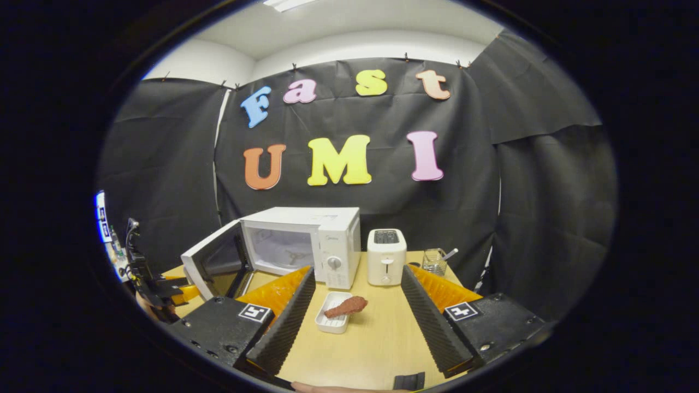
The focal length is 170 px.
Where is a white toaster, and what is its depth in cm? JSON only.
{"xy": [386, 256], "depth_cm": 49.4}
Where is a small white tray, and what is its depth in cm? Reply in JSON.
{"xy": [331, 322], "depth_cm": 33.1}
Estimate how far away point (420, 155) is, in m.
0.811
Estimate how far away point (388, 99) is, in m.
0.821
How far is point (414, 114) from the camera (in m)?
0.801
